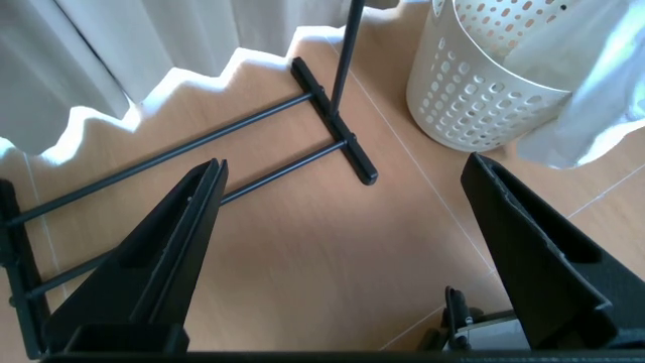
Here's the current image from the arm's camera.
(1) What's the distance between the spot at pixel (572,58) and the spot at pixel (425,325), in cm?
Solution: 61.3 cm
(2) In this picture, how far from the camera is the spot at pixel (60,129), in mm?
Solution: 776 mm
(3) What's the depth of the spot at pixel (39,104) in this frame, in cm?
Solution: 70.2 cm
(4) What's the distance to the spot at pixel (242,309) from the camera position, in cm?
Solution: 70.1 cm
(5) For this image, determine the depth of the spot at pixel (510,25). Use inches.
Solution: 34.3 in
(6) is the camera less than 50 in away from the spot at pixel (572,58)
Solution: Yes
